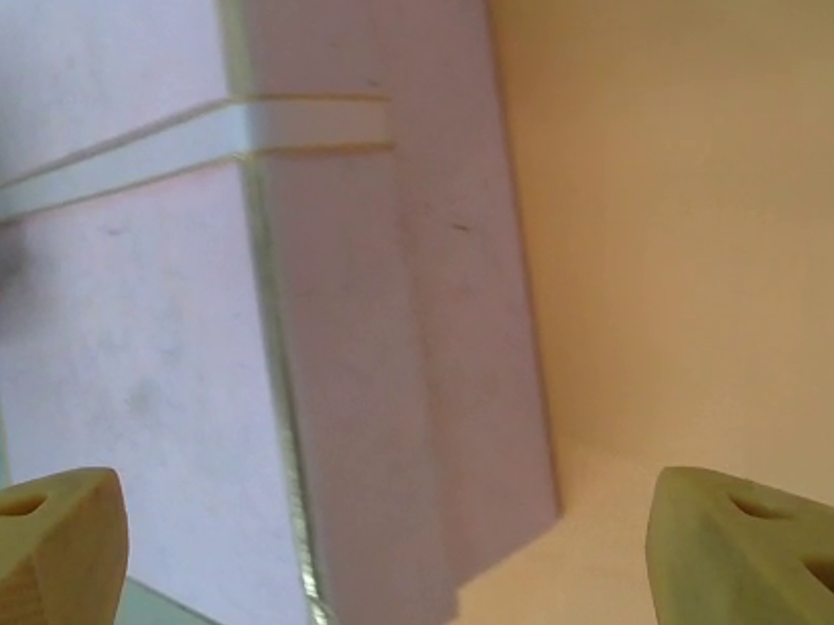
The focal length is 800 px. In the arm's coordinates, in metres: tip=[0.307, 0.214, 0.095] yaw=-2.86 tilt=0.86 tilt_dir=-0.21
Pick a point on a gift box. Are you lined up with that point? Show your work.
Gift box: pixel (240, 199)
Spot straight below the gripper: (701, 366)
Offset right in the image ≈ -0.048 m
Offset up in the image ≈ 0.034 m
Image right, in the arm's axes = (cos(yaw), sin(yaw)) = (cos(-2.86), sin(-2.86)) = (-0.961, -0.278)
Image up, in the arm's axes = (-sin(yaw), cos(yaw)) = (0.278, -0.961)
Move = offset right × image right + offset up × image up = -0.048 × (-0.961, -0.278) + 0.034 × (0.278, -0.961) = (0.056, -0.019) m
New position = tip + move = (0.307, 0.214) + (0.056, -0.019) = (0.363, 0.195) m
Distance to move = √(0.056² + (-0.019)²) = 0.059 m
Lined up (within 0.02 m)? 0.059 ≥ 0.02, so no
